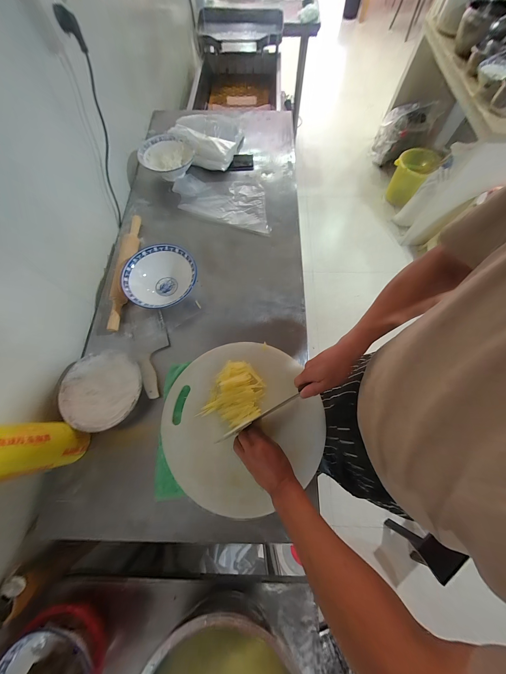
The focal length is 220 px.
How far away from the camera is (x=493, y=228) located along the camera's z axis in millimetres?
262

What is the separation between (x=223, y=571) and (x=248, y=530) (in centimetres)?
40.8

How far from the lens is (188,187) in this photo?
785mm

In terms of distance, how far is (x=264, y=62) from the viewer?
1489 millimetres

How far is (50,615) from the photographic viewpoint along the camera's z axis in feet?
1.41

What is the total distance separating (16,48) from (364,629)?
109.5 cm

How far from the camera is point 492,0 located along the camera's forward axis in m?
1.28

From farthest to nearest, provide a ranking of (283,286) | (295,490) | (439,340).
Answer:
(283,286) → (295,490) → (439,340)

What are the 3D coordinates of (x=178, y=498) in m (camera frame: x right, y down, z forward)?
(-0.161, 0.348, 0.477)

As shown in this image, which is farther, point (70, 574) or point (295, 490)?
point (70, 574)

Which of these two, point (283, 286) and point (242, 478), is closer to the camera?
point (242, 478)

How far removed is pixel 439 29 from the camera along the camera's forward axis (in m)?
1.48

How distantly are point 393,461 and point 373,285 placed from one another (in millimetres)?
1609

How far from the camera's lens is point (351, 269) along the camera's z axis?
179.3 centimetres

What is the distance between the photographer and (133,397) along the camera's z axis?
0.51 meters

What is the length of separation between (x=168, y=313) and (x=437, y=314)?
1.927 ft

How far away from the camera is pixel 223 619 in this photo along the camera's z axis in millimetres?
369

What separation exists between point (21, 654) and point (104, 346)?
572mm

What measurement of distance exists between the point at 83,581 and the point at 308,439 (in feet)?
1.92

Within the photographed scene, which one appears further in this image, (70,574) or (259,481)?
(70,574)

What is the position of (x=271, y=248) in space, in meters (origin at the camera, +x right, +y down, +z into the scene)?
(0.060, -0.286, 0.711)

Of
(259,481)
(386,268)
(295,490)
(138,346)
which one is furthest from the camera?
(386,268)

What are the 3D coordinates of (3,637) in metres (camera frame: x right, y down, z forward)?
(-0.473, 0.571, 0.420)
